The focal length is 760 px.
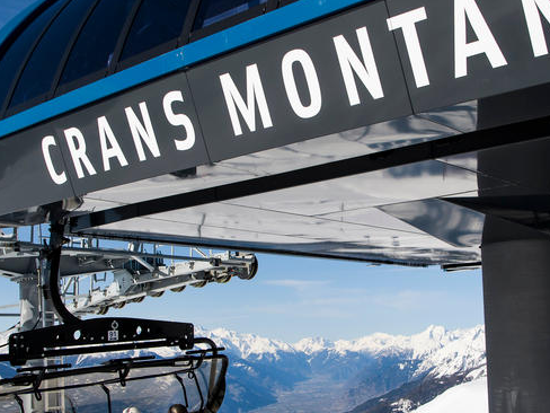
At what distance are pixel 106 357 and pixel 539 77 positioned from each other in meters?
20.2

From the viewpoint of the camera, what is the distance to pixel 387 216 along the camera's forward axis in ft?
29.2

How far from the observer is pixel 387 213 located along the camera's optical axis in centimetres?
872

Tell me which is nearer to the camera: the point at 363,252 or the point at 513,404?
the point at 513,404

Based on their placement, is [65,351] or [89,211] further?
[89,211]

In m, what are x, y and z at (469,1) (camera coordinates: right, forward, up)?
(1.15, 4.48, 1.20)

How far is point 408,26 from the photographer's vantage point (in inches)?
188

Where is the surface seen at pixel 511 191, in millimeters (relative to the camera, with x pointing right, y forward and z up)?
(2235, 7087, 144)

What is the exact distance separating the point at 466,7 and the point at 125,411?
5.93 meters

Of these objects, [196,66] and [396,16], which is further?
[196,66]

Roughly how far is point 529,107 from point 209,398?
5104mm

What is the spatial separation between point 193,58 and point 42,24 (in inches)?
146

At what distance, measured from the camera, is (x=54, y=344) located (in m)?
6.59

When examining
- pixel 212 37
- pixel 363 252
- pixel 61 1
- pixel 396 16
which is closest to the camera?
pixel 396 16

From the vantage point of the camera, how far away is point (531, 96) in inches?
179

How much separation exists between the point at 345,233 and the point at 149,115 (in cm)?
454

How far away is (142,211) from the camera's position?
841cm

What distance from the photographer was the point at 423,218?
30.1 feet

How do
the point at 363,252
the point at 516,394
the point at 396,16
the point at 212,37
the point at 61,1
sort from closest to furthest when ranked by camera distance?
the point at 396,16, the point at 212,37, the point at 516,394, the point at 61,1, the point at 363,252

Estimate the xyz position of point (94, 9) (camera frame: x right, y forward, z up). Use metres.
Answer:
(-1.82, 7.99, 1.99)

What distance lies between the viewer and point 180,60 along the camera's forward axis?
6.05 m

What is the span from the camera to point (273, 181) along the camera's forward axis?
6961mm

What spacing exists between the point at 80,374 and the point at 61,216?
2363mm
